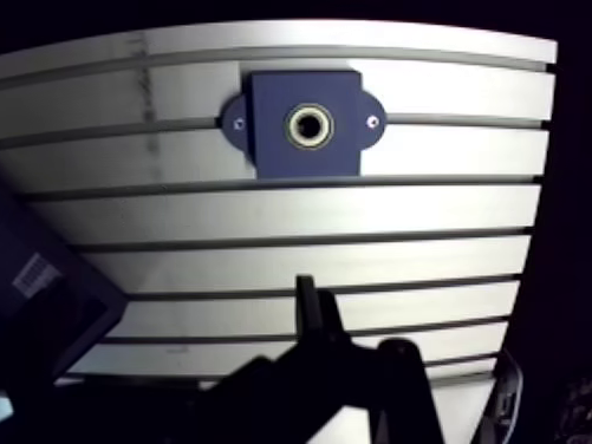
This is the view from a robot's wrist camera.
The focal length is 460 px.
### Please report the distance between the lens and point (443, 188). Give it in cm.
approximately 36.0 cm

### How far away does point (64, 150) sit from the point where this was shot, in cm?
approximately 32.0 cm

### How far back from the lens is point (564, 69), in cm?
approximately 124.5 cm

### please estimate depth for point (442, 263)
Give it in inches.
approximately 15.4 in

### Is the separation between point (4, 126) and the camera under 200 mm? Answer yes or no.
no

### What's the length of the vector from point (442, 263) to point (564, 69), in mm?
approximately 1265 mm

